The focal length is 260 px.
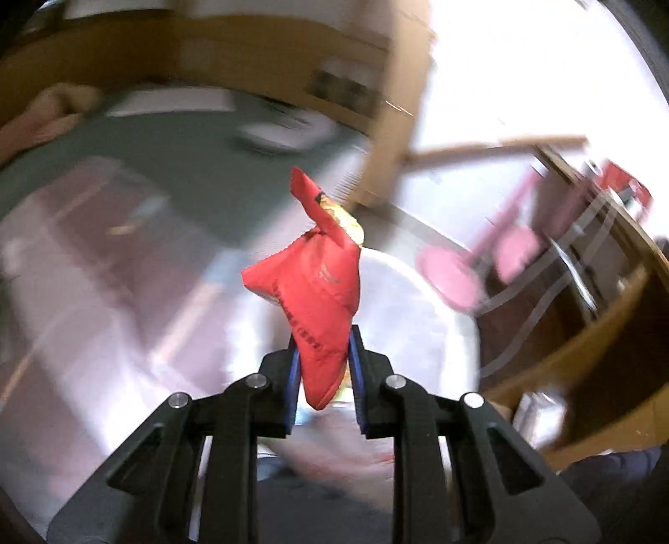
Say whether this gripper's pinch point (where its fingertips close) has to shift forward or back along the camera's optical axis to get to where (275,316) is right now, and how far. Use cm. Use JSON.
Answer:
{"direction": "forward", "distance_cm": 13.1}

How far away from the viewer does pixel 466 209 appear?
1.105 metres

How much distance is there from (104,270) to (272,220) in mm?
307

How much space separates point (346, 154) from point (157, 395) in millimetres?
817

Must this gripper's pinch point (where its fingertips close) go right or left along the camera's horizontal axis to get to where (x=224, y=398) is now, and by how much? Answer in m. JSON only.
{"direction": "left", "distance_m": 0.030}

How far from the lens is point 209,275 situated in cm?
33.5

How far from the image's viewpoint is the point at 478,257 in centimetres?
108.5

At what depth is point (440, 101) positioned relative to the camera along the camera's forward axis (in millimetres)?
838

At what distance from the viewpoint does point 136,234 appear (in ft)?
1.082

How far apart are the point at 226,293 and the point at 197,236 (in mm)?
118

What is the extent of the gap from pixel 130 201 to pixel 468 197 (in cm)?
128.1

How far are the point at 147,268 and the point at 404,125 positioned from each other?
606mm

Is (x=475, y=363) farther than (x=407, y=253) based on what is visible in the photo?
No

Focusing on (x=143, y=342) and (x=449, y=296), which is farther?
(x=449, y=296)

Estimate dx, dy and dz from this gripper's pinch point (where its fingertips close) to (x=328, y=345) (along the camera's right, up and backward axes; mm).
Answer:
(2, 5, 31)

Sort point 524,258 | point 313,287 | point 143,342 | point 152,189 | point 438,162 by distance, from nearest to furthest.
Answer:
point 313,287 → point 143,342 → point 152,189 → point 524,258 → point 438,162

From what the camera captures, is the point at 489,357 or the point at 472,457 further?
the point at 489,357

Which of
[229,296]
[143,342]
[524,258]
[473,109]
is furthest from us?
[524,258]

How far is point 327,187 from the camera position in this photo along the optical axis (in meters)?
0.607

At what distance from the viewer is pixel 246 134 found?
0.565m

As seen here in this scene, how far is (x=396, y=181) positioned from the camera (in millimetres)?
1163

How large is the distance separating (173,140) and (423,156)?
3.295 ft

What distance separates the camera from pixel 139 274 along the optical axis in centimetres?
29.3

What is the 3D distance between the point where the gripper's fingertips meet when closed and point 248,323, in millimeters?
129

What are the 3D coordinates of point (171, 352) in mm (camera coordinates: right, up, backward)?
(-179, -96, -251)

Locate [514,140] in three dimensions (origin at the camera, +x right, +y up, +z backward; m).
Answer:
(0.818, 0.557, -0.777)

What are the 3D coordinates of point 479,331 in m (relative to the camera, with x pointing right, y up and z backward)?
(0.687, -0.272, -0.971)
